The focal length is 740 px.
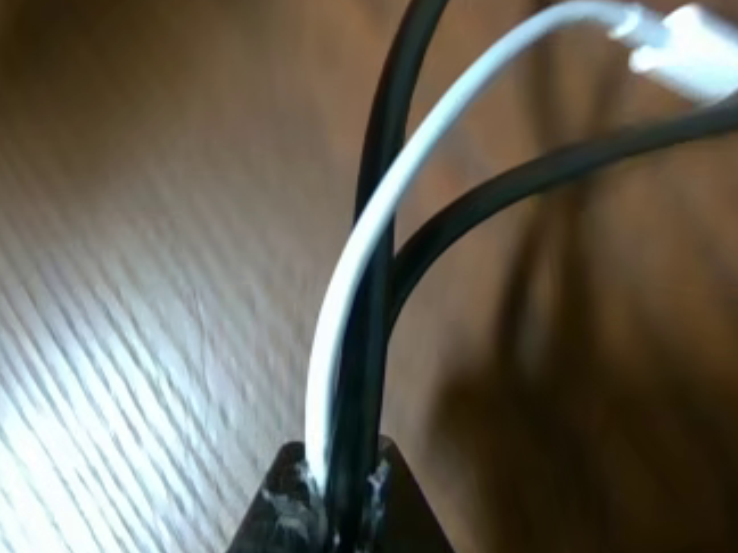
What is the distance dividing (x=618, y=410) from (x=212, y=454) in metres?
0.071

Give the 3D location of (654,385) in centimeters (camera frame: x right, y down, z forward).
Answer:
(4.6, 1.8, 12.4)

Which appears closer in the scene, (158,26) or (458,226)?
(458,226)

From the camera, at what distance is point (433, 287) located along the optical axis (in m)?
0.130

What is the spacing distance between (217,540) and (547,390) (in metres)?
0.065

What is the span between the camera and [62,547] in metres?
0.138

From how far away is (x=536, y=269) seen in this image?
12.7 centimetres

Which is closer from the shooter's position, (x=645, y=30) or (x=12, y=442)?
(x=645, y=30)

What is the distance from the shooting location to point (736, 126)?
12.1 cm

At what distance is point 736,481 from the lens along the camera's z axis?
122mm

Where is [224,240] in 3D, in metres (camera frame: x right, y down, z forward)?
(-0.027, -0.007, 0.135)

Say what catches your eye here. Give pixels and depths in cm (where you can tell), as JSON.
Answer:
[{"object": "white cable", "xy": [383, 201]}, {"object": "white plug", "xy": [702, 53], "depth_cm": 11.9}, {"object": "cables", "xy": [370, 324]}]

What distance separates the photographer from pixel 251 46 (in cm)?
13.6

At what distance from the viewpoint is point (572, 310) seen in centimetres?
12.6

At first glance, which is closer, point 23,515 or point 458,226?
point 458,226

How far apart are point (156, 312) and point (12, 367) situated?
0.032 m

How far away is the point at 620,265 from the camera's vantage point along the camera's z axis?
12.6 cm

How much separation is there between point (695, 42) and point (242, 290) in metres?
0.086
